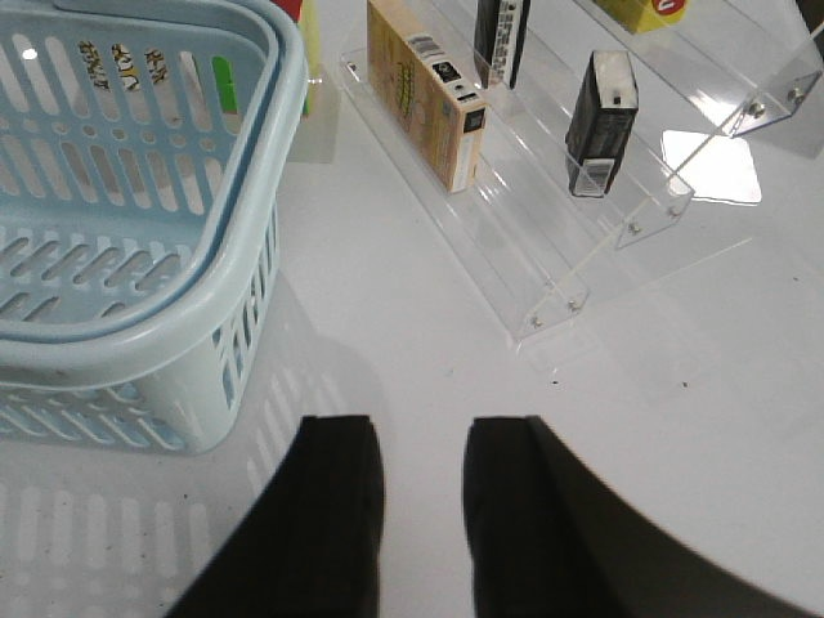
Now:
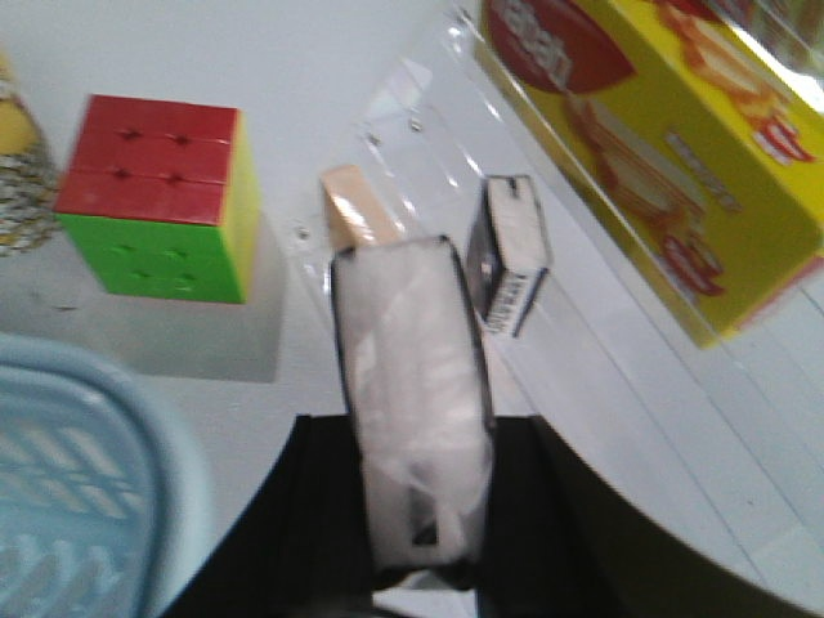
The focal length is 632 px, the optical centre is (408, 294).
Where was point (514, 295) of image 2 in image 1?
[508, 31]
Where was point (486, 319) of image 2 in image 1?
[491, 67]
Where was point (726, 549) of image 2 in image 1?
[691, 257]
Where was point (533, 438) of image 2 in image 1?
on the gripper
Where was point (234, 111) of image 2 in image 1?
out of view
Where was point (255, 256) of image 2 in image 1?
[314, 88]
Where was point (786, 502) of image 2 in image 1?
[740, 230]
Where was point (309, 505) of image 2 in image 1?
on the gripper
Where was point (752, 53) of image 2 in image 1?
out of view
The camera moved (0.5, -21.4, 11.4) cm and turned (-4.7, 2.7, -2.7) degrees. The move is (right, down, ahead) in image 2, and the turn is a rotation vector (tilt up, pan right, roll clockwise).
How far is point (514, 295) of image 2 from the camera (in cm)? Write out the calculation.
In image 1: (508, 31)
Lens distortion: small
With the camera's turn undone = (508, 31) rotated by (4.7, -2.7, 2.7) degrees = (495, -25)
Disparity in y = -25 − 295 = -320 px
Pixels from centre = -25 − 294 = -319 px
Depth = (focal length × move down − pixels from centre × move ahead) ÷ disparity = (632 × (-21.4) − (-319) × 11.4) ÷ (-320) = (-13524.8 − (-3636.6)) ÷ (-320) = -9888.2 ÷ (-320) = 30.9 cm
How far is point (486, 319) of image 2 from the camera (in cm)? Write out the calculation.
In image 1: (491, 67)
Lens distortion: small
With the camera's turn undone = (491, 67) rotated by (4.7, -2.7, 2.7) degrees = (475, 12)
Disparity in y = 12 − 319 = -307 px
Pixels from centre = 12 − 294 = -282 px
Depth = (focal length × move down − pixels from centre × move ahead) ÷ disparity = (632 × (-21.4) − (-282) × 11.4) ÷ (-307) = (-13524.8 − (-3214.8)) ÷ (-307) = -10310 ÷ (-307) = 33.6 cm
